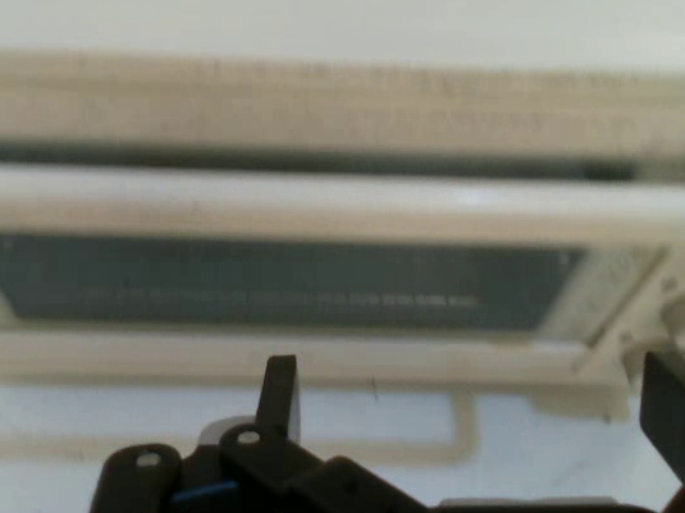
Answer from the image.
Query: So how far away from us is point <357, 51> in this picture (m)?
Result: 0.296
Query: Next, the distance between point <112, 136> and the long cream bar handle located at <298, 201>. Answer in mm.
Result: 85
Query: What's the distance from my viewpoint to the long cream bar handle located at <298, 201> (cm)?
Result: 31.4
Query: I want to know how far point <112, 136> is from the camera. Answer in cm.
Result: 32.4
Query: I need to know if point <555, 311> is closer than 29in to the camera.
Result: yes
